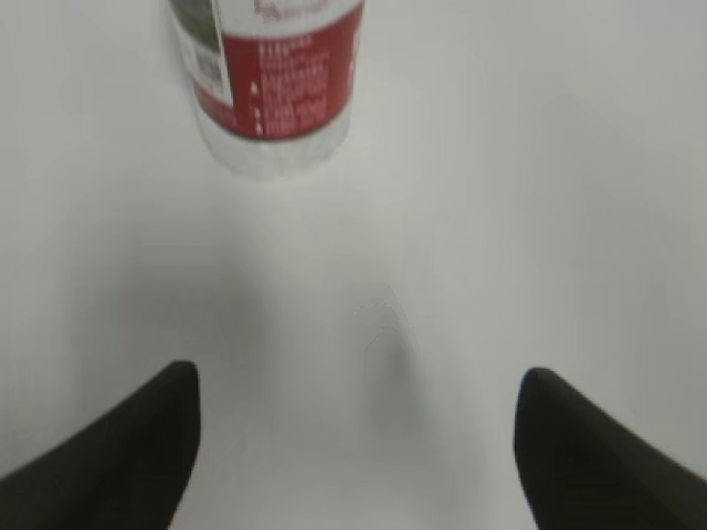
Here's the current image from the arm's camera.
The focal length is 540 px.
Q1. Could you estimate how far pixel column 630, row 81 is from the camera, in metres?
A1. 0.272

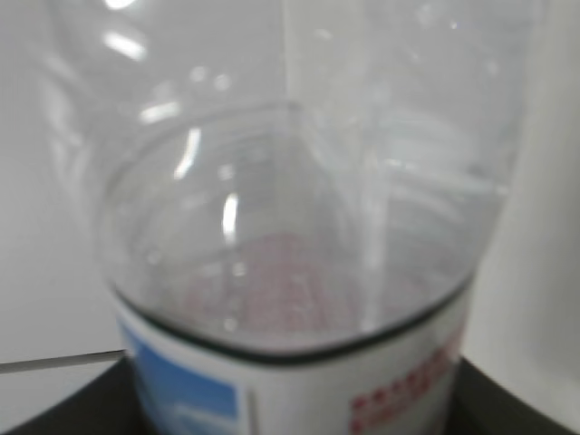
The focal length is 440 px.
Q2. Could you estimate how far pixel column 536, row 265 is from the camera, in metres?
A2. 0.205

